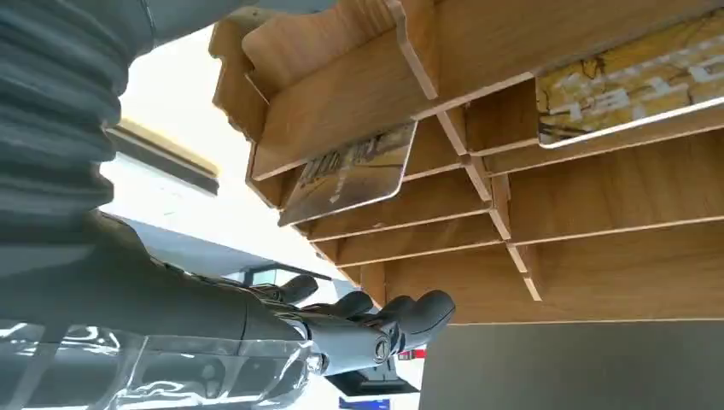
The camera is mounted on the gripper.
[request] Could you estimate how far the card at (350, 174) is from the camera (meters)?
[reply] 0.138 meters
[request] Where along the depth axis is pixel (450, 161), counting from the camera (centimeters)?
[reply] 15.1 centimeters
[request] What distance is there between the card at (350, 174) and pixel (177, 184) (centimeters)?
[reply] 24.3 centimeters
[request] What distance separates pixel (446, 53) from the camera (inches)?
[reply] 5.3 inches
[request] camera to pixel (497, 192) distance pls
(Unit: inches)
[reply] 6.5 inches
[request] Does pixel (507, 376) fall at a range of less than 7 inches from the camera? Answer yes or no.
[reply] no
